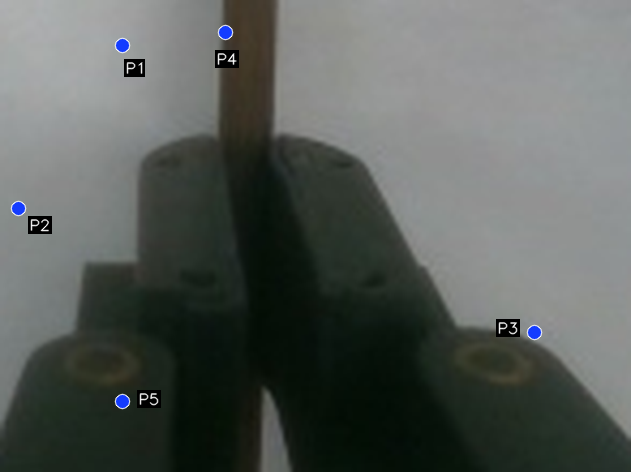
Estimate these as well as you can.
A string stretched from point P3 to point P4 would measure 6.0 centimetres.
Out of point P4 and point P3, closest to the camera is point P4.
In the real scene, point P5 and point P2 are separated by 6.0 centimetres, point to point.
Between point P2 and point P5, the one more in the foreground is point P5.
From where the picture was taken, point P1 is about 11.4 centimetres away.
